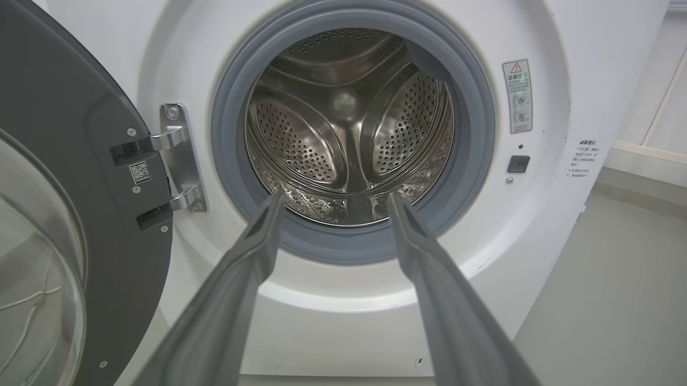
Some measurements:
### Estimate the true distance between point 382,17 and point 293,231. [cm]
29.5 centimeters.

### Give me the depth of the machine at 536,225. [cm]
34.5 centimeters.

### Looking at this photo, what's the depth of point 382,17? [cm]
25.4 centimeters.

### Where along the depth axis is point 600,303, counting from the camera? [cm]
69.7 centimeters.

